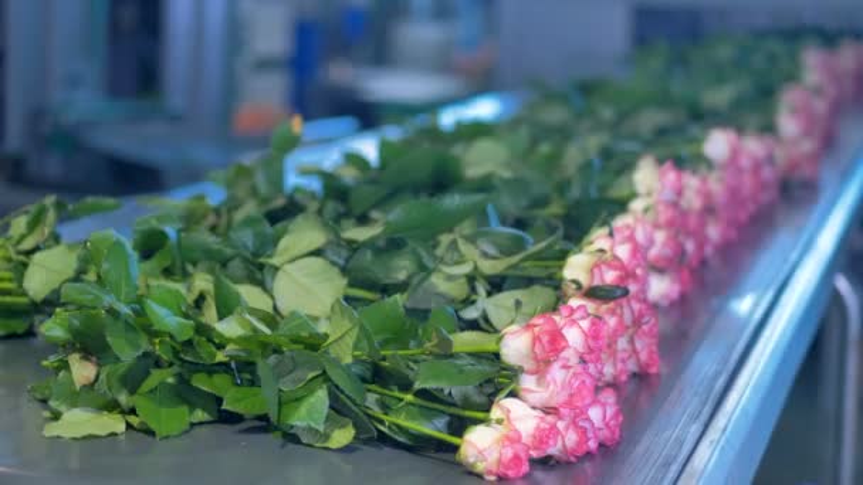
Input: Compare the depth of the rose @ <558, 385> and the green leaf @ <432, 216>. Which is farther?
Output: The green leaf
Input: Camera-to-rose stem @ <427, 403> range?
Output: About 131 centimetres
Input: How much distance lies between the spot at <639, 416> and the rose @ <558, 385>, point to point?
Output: About 16 centimetres
